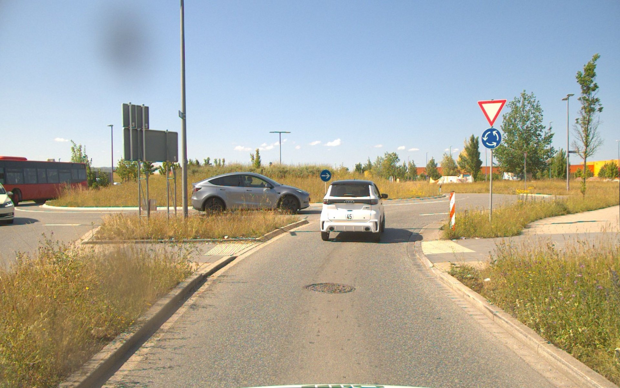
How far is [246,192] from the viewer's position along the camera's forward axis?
793 inches

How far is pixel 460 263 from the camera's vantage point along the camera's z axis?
909 cm

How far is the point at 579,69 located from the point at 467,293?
2031cm

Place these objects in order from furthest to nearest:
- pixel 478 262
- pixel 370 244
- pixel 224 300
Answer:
pixel 370 244, pixel 478 262, pixel 224 300

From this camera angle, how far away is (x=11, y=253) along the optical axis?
38.4 ft

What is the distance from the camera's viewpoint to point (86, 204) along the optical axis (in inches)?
1098

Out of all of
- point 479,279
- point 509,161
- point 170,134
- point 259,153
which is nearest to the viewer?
point 479,279

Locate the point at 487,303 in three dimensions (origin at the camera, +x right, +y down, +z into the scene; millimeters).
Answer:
(2076, 1295, 6293)

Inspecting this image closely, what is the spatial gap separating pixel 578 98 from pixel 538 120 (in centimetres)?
3959

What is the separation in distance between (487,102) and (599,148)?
36.0 ft

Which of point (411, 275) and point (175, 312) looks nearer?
point (175, 312)

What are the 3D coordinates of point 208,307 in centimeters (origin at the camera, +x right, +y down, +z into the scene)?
(-131, 136, 644)

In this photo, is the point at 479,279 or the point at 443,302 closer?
the point at 443,302

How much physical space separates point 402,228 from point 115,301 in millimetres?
11061

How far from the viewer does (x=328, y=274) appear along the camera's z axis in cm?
873

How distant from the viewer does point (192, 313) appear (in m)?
6.23

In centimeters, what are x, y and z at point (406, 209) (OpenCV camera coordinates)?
(380, 74, 2160)

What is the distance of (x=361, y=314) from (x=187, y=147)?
9415mm

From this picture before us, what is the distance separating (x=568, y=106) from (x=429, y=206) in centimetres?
2225

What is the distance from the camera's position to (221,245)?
1217 cm

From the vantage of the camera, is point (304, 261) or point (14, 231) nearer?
point (304, 261)

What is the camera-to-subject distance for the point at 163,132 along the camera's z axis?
15.6 meters

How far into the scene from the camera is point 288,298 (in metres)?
6.96
